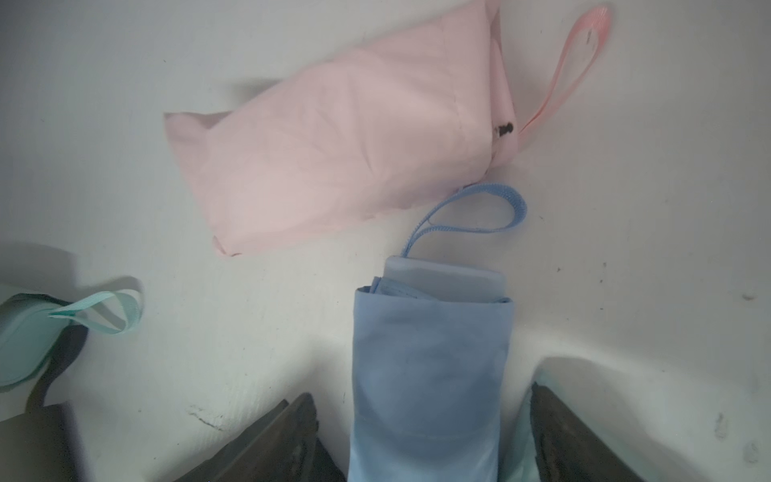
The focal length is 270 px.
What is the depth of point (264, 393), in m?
0.168
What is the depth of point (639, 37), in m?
0.129
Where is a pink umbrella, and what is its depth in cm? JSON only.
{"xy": [342, 137], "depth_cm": 11.8}
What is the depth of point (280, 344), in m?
0.167
